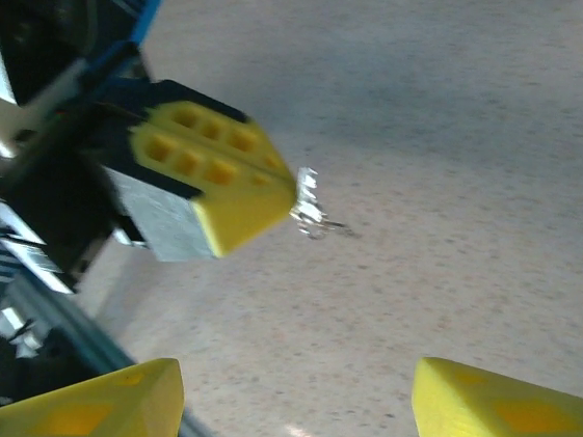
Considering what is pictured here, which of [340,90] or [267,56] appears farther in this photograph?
[267,56]

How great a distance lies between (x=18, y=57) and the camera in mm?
117

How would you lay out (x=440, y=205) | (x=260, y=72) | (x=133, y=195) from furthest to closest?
1. (x=260, y=72)
2. (x=440, y=205)
3. (x=133, y=195)

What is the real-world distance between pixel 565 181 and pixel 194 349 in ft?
1.144

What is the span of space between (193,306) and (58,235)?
0.962 feet

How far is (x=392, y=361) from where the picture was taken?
0.291m

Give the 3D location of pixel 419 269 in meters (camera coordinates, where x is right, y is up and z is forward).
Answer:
(0.095, -0.038, 0.301)

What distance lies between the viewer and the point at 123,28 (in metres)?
0.764

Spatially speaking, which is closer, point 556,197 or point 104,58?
point 104,58

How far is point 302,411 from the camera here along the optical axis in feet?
1.044

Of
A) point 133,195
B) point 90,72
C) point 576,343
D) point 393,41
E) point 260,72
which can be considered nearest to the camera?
point 133,195

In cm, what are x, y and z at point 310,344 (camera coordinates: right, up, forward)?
(1.5, -10.4, 33.4)

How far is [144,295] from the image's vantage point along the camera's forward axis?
48.3cm

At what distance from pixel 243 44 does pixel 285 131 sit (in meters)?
0.172

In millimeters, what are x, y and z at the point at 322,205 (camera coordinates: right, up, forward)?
(28, 12, 372)

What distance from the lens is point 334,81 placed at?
41.2 cm

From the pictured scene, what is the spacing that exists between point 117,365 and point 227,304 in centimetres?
17.8

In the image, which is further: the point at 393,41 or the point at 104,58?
the point at 393,41

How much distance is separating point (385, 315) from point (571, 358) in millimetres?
118

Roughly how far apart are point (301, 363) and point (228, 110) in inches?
9.29

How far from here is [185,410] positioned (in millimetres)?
389

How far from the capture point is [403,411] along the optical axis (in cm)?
27.6

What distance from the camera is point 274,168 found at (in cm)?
15.6
